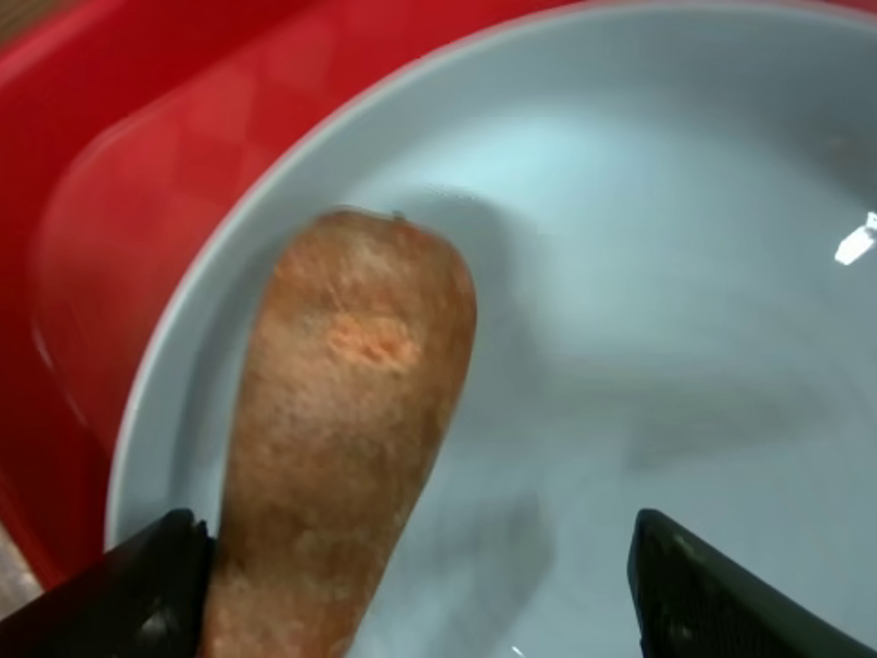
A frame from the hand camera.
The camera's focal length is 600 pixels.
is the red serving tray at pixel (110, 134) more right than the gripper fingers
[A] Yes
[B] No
[B]
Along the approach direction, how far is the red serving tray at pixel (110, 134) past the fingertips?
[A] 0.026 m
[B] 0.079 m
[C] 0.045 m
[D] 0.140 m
[C]
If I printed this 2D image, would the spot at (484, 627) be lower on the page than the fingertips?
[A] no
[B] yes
[B]
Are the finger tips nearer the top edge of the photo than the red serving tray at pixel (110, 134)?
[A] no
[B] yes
[A]
